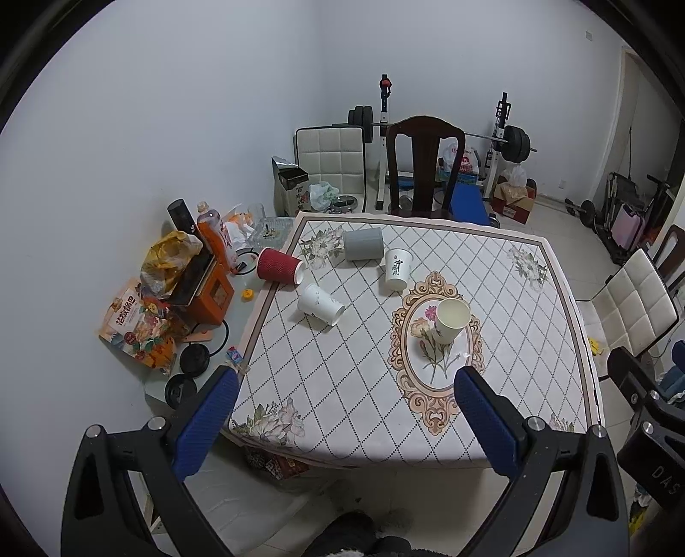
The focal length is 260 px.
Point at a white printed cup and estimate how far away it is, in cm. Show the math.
Location: (397, 269)
Opposite edges: (398, 248), (398, 291)
Size in the image = 291 - 248 = 43 px
Real size ~ 10.9 cm
Depth = focal length * real size / size in the image = 260 * 10.9 / 43 = 65.9 cm
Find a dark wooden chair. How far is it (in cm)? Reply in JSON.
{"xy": [423, 167], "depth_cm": 125.6}
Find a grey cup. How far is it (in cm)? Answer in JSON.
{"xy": [363, 244], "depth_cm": 67.4}
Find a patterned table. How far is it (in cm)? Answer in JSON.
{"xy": [513, 342], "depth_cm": 52.5}
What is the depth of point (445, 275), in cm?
67.4
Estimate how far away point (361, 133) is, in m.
1.308
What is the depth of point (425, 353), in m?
0.538
